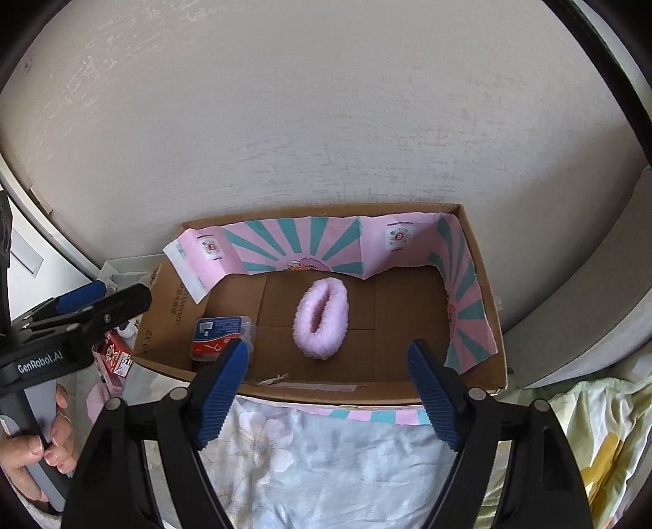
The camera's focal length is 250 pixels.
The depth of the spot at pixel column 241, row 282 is 296 millimeters.
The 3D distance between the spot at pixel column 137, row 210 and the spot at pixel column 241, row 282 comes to 180 millimeters.
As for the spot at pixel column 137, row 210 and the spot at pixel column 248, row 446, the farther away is the spot at pixel column 137, row 210.
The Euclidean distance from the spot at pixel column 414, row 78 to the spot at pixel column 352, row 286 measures 206 millimeters.
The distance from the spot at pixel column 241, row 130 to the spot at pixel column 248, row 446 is 288 millimeters.
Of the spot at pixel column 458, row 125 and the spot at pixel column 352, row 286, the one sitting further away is the spot at pixel column 352, row 286.
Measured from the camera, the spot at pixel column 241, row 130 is 167 millimeters away.
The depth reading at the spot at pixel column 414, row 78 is 119 millimeters.
